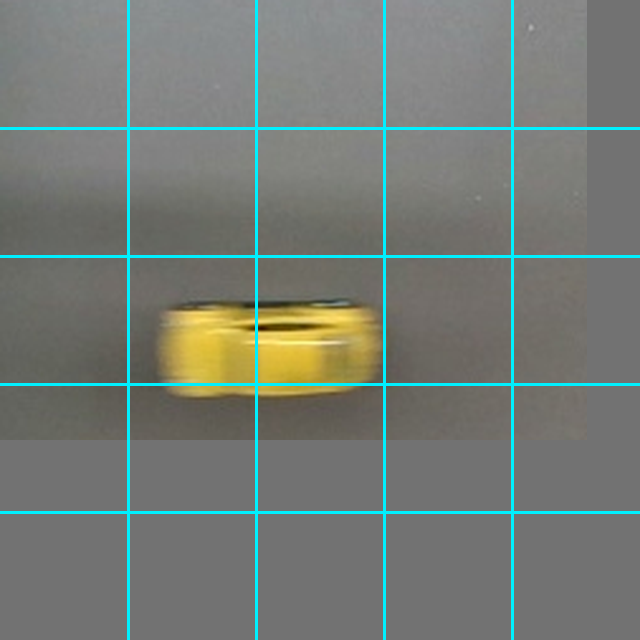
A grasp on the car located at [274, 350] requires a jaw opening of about 48 millimetres.
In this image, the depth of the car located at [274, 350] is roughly 473 millimetres.
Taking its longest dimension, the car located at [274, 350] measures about 120 millimetres.
